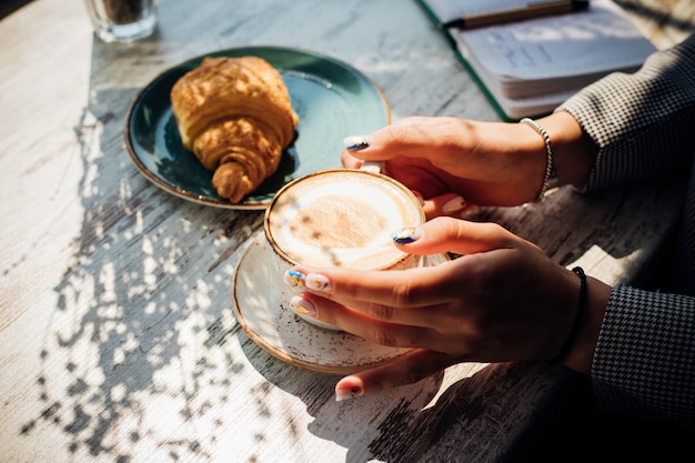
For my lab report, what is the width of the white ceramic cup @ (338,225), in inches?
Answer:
3.9 in
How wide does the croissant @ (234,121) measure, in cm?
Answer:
8.7 cm
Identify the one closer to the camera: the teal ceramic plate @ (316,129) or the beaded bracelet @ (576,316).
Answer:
The beaded bracelet
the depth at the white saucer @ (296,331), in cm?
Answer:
49.2 cm
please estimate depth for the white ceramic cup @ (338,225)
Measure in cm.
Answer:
49.7 cm
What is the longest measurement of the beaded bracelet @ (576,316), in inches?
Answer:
2.3 in
